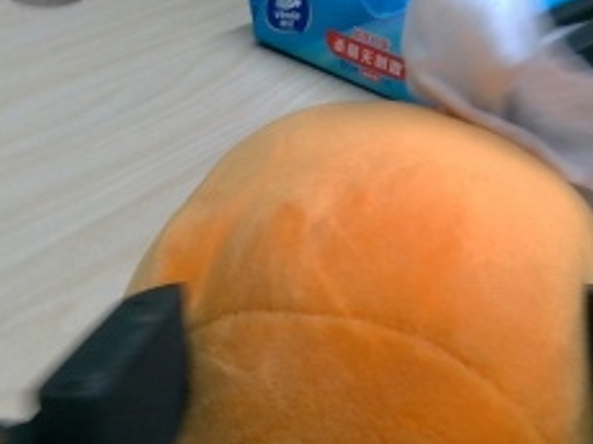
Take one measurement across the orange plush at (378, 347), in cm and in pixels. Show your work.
Actual size: about 6.2 cm
Endpoints: (192, 347), (586, 347)
Size in the image = 586 - 192 = 394 px
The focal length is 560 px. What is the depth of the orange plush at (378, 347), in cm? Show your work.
Depth = focal length * actual size / size in the image = 560 * 6.2 / 394 = 8.8 cm
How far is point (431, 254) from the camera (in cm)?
8.4
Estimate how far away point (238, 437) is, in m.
0.08
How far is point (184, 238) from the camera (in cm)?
9.8
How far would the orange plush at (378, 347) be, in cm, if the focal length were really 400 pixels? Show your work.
Depth = focal length * actual size / size in the image = 400 * 6.2 / 394 = 6.3 cm
